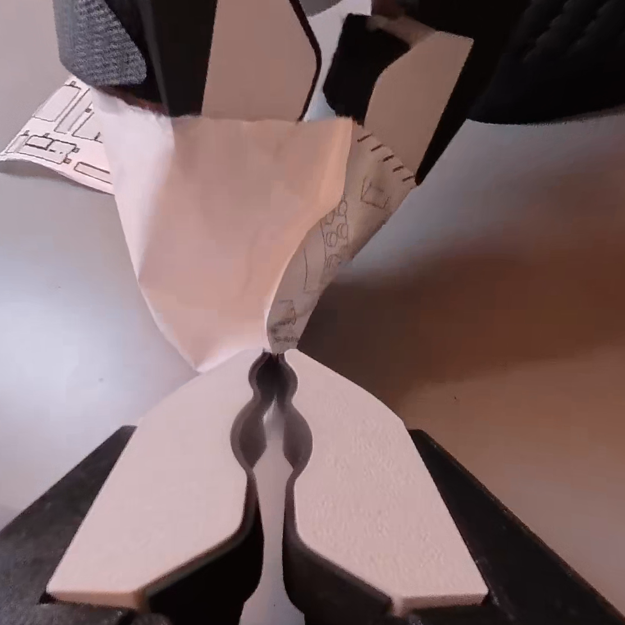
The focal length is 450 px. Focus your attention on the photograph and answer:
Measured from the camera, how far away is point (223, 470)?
79mm

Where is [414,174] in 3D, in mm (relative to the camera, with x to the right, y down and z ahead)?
(30, -41, 155)

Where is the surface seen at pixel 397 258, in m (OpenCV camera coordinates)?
(0.035, -0.021, 0.209)

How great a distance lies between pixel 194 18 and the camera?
0.330ft

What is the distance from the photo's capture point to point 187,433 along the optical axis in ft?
0.287

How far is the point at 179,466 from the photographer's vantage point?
0.258 ft

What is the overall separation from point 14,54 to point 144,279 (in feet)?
1.040

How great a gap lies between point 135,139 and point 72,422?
0.390ft

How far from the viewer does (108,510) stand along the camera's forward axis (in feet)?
0.223

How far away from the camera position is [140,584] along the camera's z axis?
0.056 metres

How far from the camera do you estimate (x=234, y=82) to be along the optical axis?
0.365ft

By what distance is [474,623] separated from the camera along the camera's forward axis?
0.056 metres

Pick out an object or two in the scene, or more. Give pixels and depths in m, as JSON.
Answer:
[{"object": "crumpled white paper bag", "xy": [229, 227], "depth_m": 0.127}]
